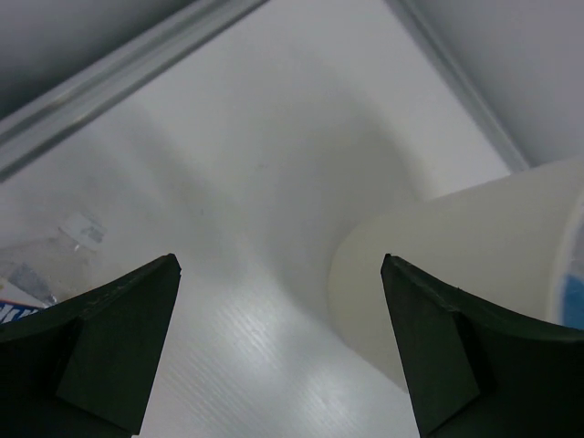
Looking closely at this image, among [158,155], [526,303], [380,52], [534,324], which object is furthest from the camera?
[380,52]

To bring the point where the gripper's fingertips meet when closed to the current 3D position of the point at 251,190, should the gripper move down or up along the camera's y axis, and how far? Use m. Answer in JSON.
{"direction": "up", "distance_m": 0.046}

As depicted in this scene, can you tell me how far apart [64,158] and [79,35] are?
148 millimetres

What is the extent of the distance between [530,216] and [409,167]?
0.844ft

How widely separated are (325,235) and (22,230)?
0.262m

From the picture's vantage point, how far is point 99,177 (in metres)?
0.306

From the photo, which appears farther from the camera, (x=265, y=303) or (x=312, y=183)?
(x=312, y=183)

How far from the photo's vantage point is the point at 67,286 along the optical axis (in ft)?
0.880

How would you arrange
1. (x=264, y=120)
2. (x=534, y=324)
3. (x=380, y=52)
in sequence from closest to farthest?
(x=534, y=324)
(x=264, y=120)
(x=380, y=52)

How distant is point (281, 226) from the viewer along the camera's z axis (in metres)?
0.349

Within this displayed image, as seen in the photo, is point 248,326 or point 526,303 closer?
point 526,303

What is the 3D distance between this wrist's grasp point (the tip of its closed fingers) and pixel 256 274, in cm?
19.4

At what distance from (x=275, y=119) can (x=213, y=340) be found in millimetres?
219

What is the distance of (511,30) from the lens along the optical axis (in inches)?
15.59

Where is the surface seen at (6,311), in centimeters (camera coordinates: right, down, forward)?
(-18.4, 5.9, 22.5)

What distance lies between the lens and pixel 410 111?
0.404 metres

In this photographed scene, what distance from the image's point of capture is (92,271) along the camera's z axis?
0.975ft

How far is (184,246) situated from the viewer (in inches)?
12.66

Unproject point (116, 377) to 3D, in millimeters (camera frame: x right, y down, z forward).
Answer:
(-49, 43, 97)

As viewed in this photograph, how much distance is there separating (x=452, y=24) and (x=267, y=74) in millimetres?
255

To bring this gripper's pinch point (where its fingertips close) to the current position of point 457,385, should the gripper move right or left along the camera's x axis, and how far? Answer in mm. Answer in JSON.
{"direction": "right", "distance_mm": 46}

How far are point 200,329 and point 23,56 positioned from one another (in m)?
0.305

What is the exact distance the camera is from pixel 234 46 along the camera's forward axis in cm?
35.1

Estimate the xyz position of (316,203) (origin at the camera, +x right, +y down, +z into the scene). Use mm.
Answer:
(21, -16, 361)

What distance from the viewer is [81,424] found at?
3.24 inches

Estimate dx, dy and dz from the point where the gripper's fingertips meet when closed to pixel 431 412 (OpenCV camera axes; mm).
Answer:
(46, 37, -48)

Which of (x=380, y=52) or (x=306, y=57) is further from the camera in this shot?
(x=380, y=52)
